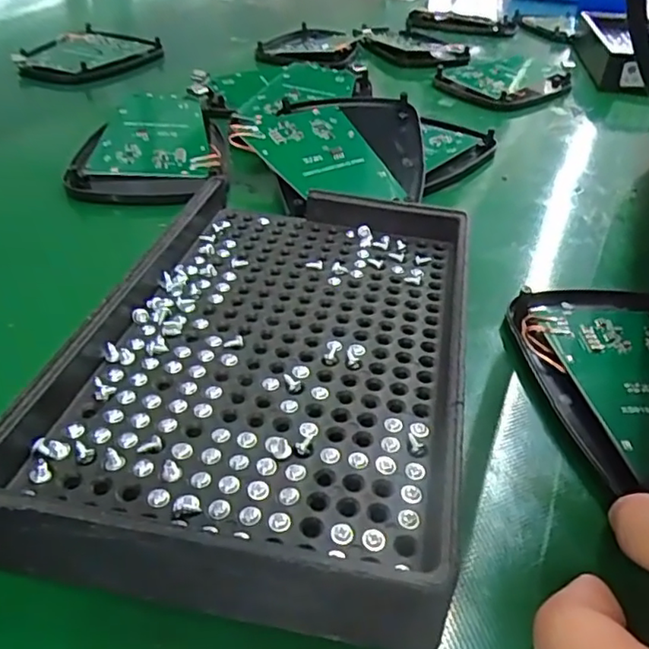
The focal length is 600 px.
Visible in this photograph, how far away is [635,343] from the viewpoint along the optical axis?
0.174m

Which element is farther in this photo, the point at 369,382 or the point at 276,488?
the point at 369,382

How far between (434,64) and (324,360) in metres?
0.350

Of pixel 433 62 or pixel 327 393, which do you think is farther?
pixel 433 62

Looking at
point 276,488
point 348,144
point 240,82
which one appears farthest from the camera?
point 240,82

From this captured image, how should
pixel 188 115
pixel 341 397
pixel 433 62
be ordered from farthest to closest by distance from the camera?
1. pixel 433 62
2. pixel 188 115
3. pixel 341 397

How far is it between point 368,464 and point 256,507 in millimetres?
25

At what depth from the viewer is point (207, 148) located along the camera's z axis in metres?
0.275

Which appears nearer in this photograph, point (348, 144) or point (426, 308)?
point (426, 308)

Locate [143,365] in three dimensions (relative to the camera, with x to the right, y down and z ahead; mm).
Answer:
(-44, 10, 147)

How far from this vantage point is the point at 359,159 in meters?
0.252

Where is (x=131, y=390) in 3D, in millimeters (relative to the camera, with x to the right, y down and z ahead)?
(-45, 15, 140)

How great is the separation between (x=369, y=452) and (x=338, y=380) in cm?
2.4

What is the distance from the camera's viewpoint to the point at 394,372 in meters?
0.149

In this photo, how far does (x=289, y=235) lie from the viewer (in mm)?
200

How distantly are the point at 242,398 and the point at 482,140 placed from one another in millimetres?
225

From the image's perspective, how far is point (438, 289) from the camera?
0.590 ft

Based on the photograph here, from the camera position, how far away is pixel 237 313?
0.165 metres

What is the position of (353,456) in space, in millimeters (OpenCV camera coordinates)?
(6, 28, 126)

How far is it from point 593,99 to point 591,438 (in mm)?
334

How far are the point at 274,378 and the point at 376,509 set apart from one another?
0.141 ft

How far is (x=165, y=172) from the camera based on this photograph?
0.259 meters

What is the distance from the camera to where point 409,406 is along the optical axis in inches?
5.49
